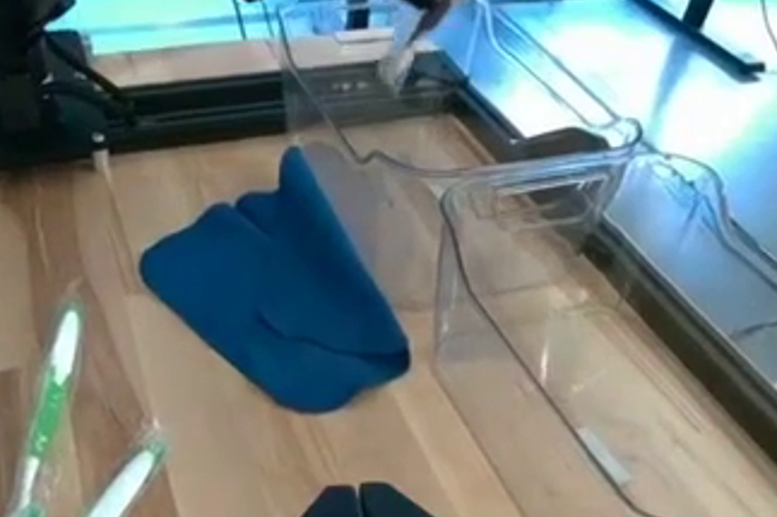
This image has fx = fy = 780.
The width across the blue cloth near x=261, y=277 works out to 0.114 m.
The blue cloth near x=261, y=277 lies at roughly 0.508 m from the camera.
